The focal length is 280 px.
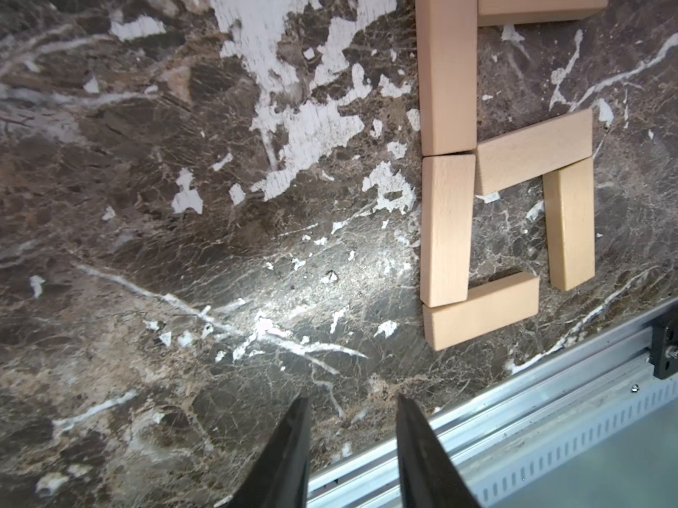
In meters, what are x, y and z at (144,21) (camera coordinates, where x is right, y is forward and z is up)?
(-0.084, 0.130, 0.095)

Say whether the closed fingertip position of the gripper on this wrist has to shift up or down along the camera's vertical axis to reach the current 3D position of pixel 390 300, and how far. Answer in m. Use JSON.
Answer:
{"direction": "up", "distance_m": 0.020}

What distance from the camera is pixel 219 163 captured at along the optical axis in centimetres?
15.0

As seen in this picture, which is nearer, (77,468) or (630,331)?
(77,468)

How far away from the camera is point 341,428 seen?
0.690 feet

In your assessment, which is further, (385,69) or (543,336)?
(543,336)

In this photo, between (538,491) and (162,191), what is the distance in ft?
1.36

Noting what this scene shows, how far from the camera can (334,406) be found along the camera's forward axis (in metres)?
0.20

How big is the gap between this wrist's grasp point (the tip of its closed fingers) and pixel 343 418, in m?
0.13

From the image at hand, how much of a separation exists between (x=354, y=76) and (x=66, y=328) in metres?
0.19

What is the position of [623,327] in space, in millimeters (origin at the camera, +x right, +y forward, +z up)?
(275, 259, -66)

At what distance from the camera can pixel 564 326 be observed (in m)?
0.24

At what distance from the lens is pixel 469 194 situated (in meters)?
0.17

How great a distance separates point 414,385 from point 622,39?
27.0 cm

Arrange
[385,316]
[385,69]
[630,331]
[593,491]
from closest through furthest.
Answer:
[385,69] → [385,316] → [630,331] → [593,491]

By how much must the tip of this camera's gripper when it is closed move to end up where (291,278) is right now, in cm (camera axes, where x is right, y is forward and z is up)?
(-3.4, 7.9, 3.7)

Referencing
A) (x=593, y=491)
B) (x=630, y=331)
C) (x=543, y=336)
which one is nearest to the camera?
(x=543, y=336)

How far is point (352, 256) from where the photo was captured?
179 mm

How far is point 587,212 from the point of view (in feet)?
0.64

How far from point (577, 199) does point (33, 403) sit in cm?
34.7

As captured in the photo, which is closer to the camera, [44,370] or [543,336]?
[44,370]

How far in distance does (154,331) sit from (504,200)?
23.3cm

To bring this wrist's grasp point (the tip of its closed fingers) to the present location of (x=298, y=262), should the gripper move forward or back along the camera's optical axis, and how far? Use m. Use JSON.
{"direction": "forward", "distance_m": 0.077}

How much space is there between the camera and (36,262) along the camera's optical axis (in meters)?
0.14

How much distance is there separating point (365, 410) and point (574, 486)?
277mm

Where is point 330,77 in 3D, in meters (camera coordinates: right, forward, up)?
(-0.004, 0.151, 0.087)

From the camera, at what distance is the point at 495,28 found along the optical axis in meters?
0.16
